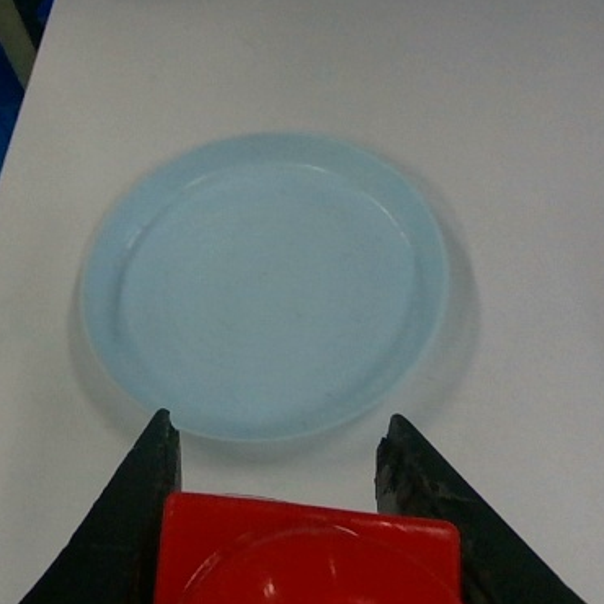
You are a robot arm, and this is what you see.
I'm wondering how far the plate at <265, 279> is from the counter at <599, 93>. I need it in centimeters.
Best guess: 23.4 centimeters.

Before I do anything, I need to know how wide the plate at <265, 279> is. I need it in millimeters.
Best guess: 183 millimeters.

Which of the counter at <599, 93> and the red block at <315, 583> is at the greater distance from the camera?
Looks like the counter.

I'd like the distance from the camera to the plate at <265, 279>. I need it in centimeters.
33.9 centimeters, roughly.

